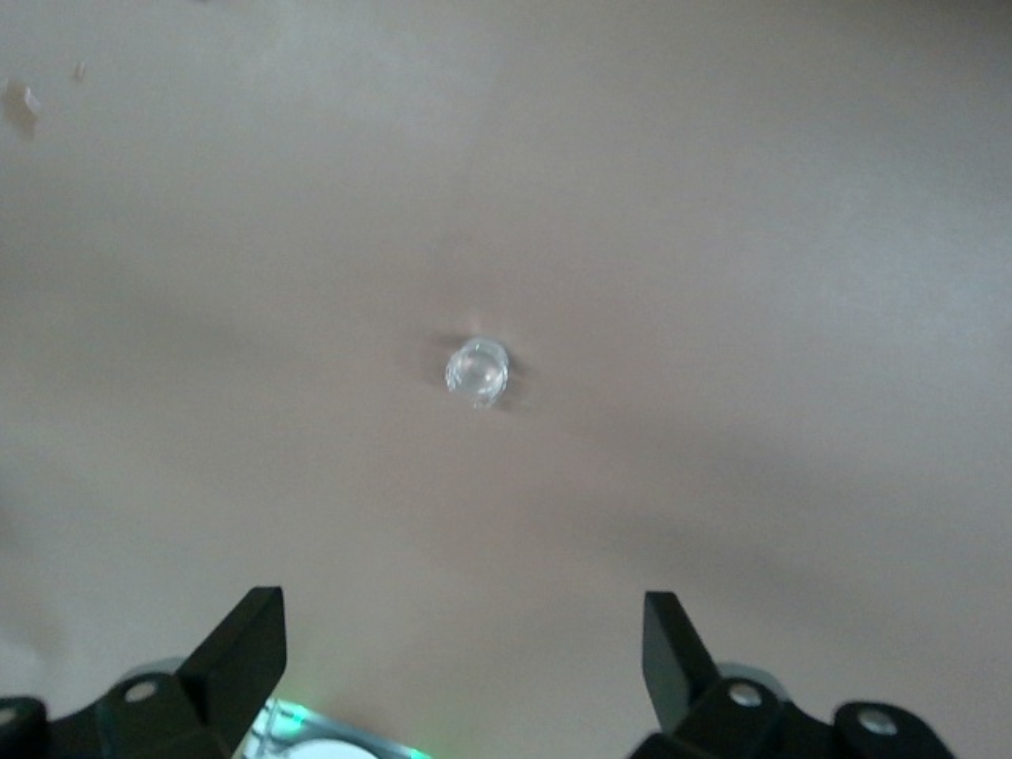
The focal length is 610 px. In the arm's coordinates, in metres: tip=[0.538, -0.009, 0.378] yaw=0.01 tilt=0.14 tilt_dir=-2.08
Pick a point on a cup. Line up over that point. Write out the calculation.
Cup: at (476, 369)
Going straight down, the gripper lands at: (522, 349)
Error right in the image: about -0.037 m
Error up in the image: about -0.011 m
Image right, in the arm's axes = (cos(yaw), sin(yaw)) = (cos(0.01), sin(0.01)) = (1.000, 0.010)
Image up, in the arm's axes = (-sin(yaw), cos(yaw)) = (-0.010, 1.000)
Move = error right * image right + error up * image up = -0.037 * (1.000, 0.010) + (-0.011) * (-0.010, 1.000) = (-0.037, -0.011) m
New position = tip + move = (0.538, -0.009) + (-0.037, -0.011) = (0.501, -0.020) m
Distance to move = sqrt((-0.037)^2 + (-0.011)^2) = 0.039 m
Lined up before moving (within 0.02 m)? 0.039 >= 0.02, so no
